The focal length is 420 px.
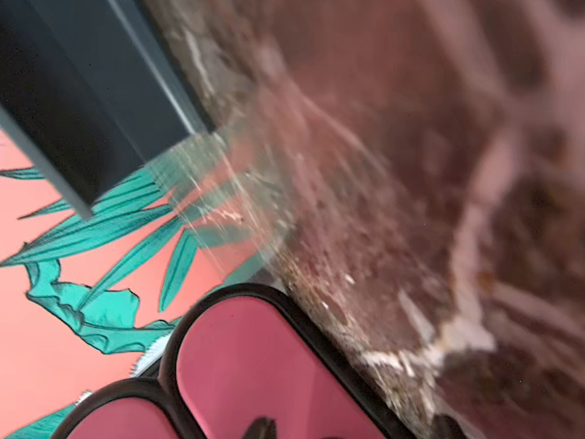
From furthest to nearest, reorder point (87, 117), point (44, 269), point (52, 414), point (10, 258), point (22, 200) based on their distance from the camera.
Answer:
point (52, 414) → point (44, 269) → point (10, 258) → point (22, 200) → point (87, 117)

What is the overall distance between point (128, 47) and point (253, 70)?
49mm

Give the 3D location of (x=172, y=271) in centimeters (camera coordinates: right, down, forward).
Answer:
(-18.2, 7.3, 69.0)

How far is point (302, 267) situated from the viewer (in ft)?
0.458

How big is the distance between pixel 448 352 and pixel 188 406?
123 millimetres

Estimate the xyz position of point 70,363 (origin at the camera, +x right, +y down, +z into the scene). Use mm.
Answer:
(-319, 195, 675)

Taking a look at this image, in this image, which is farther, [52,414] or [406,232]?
[52,414]

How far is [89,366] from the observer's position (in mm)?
707

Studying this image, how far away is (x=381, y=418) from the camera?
0.520ft

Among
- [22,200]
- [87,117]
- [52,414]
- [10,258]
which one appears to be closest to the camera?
[87,117]

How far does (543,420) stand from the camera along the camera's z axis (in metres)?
0.062

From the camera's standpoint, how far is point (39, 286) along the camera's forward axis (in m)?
0.559

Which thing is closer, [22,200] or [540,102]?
[540,102]

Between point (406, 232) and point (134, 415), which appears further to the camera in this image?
point (134, 415)

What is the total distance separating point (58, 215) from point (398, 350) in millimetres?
499

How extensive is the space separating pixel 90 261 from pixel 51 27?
532 millimetres

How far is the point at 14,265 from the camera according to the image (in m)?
0.521

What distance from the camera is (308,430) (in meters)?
0.161

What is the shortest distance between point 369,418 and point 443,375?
8.0 cm

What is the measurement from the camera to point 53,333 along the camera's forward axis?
24.46 inches

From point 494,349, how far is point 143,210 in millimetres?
566

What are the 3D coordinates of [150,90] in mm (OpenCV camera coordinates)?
(-35, -31, 111)

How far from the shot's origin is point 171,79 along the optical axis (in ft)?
0.360
